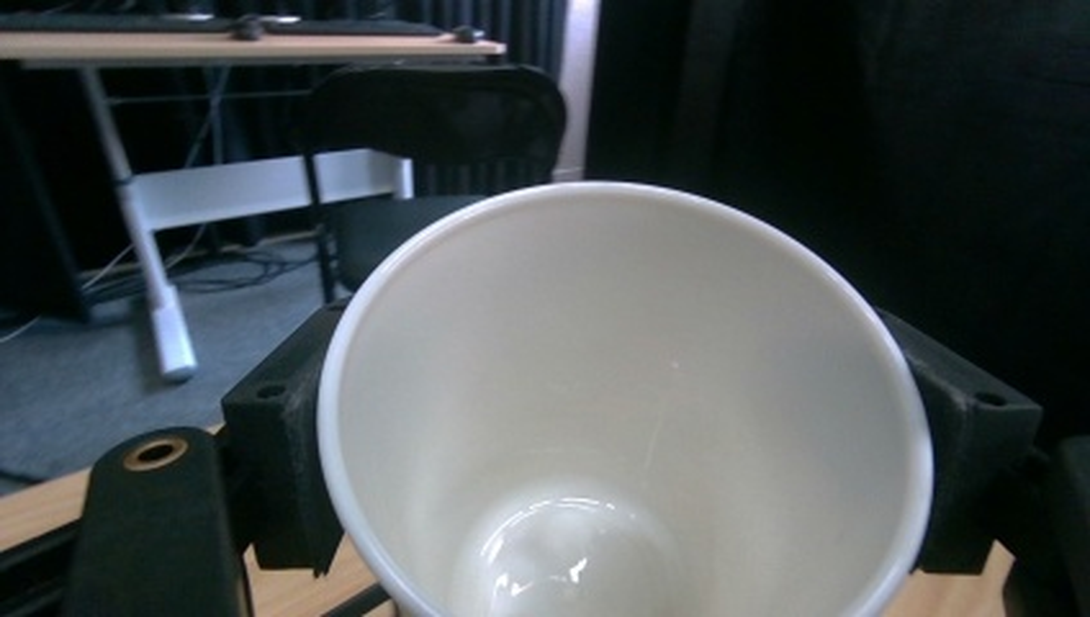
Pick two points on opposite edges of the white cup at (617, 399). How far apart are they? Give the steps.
Actual span ~ 7.5 cm
Opposite edges: (320, 399), (919, 399)
Span in the image = 919 - 320 = 599 px
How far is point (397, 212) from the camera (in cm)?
120.1
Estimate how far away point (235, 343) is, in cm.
151.6
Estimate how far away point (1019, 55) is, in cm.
87.1
